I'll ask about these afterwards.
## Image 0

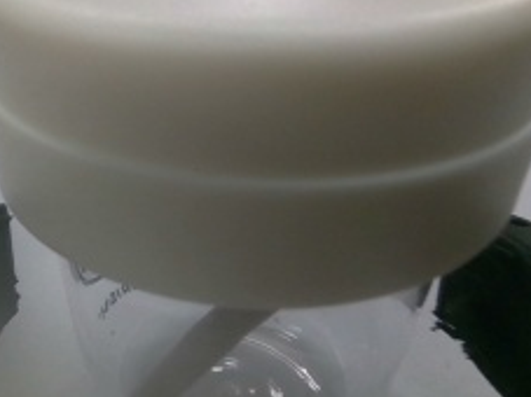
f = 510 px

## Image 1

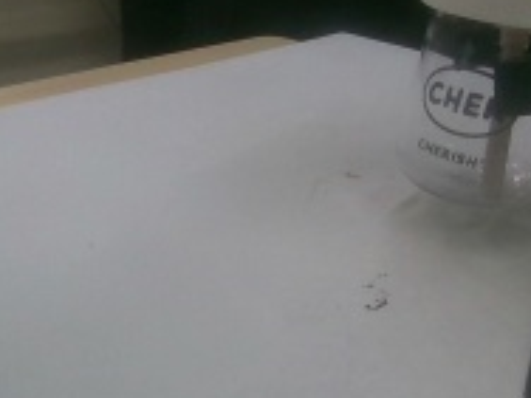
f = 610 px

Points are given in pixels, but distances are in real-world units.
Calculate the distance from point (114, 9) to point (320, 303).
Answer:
About 1837 millimeters
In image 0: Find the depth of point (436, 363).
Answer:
About 158 millimeters
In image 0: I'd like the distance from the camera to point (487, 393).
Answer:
About 152 millimeters
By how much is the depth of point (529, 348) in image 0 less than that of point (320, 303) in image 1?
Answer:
182 millimeters
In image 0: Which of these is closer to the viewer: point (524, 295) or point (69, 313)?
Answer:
Point (524, 295)
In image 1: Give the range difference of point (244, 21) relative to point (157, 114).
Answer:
About 809 millimeters
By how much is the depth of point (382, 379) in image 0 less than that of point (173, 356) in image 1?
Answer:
66 millimeters
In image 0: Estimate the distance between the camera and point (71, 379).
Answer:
About 139 millimeters
